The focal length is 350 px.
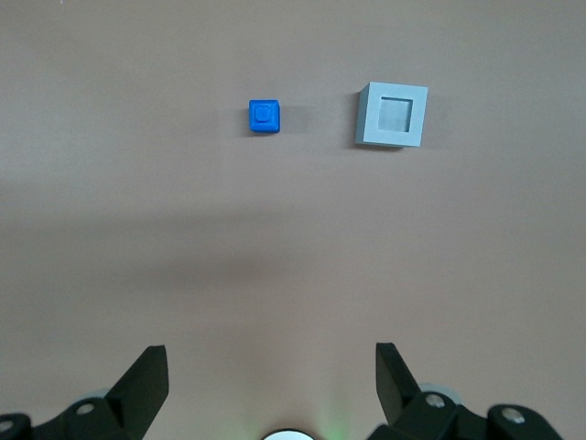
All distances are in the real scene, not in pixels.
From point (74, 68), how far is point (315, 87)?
418 mm

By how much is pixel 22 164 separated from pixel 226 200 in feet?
1.222

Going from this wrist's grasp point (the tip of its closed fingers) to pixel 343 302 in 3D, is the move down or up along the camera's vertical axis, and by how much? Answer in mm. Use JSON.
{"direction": "down", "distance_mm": 104}

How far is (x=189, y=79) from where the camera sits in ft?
2.000

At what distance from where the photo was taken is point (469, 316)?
69.3 centimetres

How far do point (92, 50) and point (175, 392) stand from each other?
0.660 metres

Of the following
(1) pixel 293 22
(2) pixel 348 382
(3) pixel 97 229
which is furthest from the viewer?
(2) pixel 348 382

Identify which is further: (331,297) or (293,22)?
(331,297)

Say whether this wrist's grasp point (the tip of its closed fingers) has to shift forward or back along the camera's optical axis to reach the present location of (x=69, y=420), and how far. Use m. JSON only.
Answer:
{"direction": "back", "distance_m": 0.063}

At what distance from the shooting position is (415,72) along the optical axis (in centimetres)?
61.3

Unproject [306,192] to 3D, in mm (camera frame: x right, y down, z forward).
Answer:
(17, -52, 646)

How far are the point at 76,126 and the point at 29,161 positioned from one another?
0.109 m

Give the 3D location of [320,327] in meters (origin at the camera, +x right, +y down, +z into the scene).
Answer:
(0.045, 0.210, 0.692)

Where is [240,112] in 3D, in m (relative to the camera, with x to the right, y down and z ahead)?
(-0.100, -0.191, 0.620)

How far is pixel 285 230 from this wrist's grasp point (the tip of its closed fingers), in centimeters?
50.4

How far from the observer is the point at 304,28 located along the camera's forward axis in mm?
598

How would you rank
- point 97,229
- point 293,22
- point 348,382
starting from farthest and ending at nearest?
point 348,382 → point 97,229 → point 293,22

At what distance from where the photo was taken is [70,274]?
666 millimetres

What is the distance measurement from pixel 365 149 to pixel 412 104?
11.7cm

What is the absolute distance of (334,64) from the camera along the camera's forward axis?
23.96 inches

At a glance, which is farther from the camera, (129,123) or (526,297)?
(526,297)

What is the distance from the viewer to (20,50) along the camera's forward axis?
0.598 meters

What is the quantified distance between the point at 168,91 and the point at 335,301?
1.608 ft

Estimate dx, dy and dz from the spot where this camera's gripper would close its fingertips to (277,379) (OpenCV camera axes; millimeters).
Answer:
(-29, 267, 555)

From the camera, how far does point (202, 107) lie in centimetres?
61.8

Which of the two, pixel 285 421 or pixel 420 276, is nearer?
pixel 420 276

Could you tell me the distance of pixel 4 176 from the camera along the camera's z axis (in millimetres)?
633
